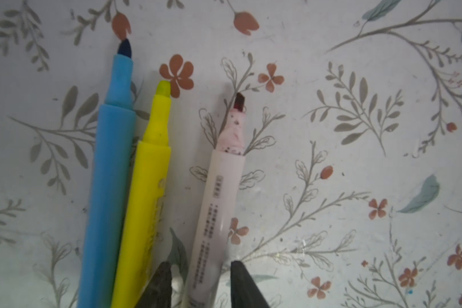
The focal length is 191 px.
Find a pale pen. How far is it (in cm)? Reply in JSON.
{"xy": [219, 201], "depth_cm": 8.2}
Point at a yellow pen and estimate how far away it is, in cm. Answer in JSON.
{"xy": [146, 201], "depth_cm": 8.3}
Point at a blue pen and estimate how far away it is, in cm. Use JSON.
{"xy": [111, 201], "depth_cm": 8.2}
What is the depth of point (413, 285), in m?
0.118
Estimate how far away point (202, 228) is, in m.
0.085
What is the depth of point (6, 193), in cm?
9.1
